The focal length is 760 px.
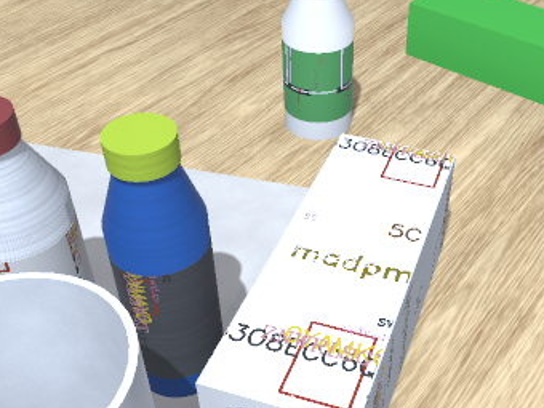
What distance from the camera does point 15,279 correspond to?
0.288 metres

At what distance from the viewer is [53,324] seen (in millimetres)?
303

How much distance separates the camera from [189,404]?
1.240ft

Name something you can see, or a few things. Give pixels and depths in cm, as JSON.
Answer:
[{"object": "box", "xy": [328, 327], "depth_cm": 32.3}, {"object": "bottle", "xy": [160, 252], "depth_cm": 31.9}, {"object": "block", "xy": [501, 42], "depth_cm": 57.6}]

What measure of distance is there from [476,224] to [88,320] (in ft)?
0.878

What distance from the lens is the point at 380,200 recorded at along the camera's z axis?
0.387 m

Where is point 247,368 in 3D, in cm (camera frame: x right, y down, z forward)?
(-1.0, 6.7, 30.8)

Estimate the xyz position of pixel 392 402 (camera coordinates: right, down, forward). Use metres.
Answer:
(0.060, 0.099, 0.372)

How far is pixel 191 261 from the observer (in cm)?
33.1

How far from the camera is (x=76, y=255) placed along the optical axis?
0.363 m

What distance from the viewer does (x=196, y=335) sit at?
1.173 ft

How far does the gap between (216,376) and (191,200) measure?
0.242 feet

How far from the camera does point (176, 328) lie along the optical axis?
1.147 ft
